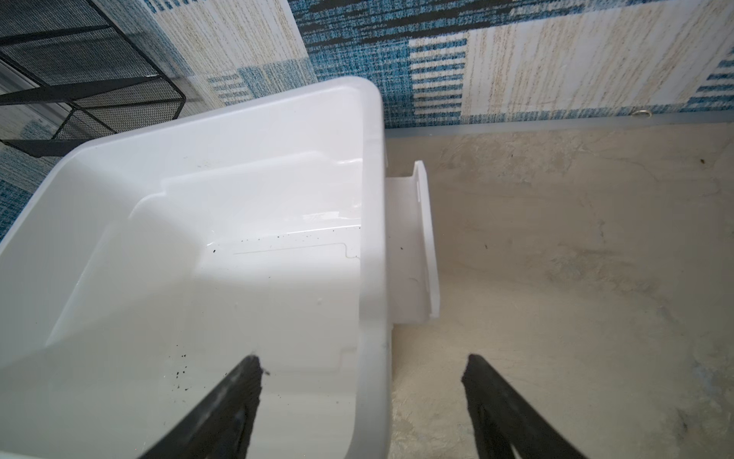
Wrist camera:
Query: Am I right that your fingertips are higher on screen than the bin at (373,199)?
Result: no
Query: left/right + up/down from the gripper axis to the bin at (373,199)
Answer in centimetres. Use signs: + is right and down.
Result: (0.7, -3.6)
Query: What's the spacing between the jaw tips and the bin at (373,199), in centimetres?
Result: 8.0
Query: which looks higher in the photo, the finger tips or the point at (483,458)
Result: the finger tips
